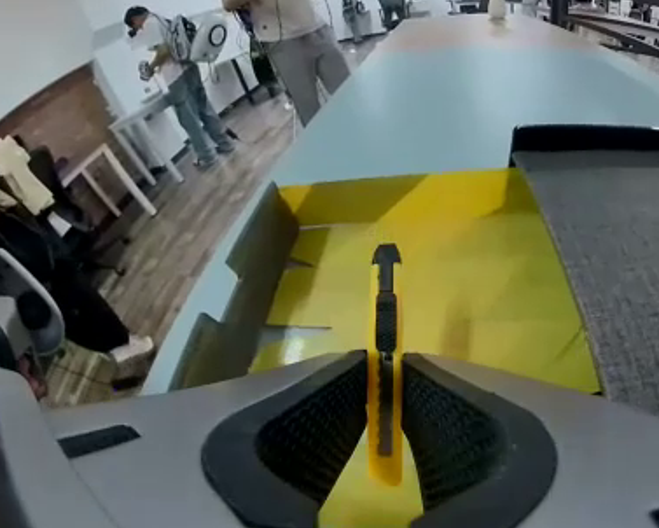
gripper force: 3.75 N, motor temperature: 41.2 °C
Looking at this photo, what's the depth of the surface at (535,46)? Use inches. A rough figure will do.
17
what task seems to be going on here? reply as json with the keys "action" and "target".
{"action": "holding or grasping with the gripper", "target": "yellow and black utility knife"}
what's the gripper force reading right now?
the gripper force is 3.75 N.
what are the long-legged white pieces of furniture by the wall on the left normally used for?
they're tables, normally used for putting things on or working at.
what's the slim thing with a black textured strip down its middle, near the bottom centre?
it looks like a utility knife with a sliding blade.
